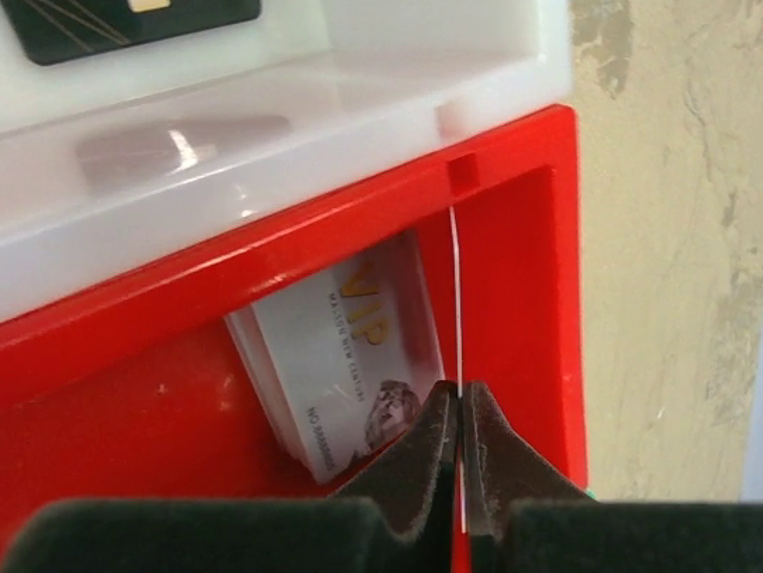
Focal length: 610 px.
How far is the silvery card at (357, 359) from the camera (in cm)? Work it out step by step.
Physical span ≈ 5.8 cm
Edges: (262, 405), (434, 324)
Span in the image = sqrt((434 - 262)^2 + (405 - 324)^2) = 190 px
Distance = focal length * physical span / span in the image = 610 * 5.8 / 190 = 18.6 cm
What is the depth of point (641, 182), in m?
0.299
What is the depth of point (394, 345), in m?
0.190
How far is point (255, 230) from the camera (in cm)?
9.4
